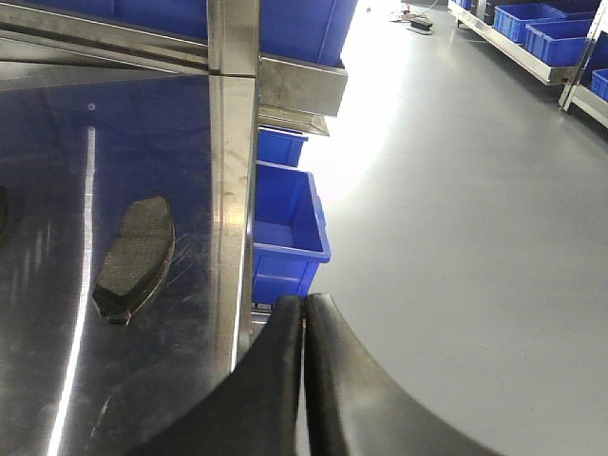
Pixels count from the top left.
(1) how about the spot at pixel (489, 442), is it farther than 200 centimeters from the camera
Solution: no
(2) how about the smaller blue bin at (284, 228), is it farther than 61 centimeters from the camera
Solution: yes
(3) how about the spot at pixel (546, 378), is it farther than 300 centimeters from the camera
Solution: no
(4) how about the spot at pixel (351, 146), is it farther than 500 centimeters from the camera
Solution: no
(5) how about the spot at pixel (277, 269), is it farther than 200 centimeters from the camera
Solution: no
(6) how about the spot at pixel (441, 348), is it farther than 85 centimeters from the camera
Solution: yes
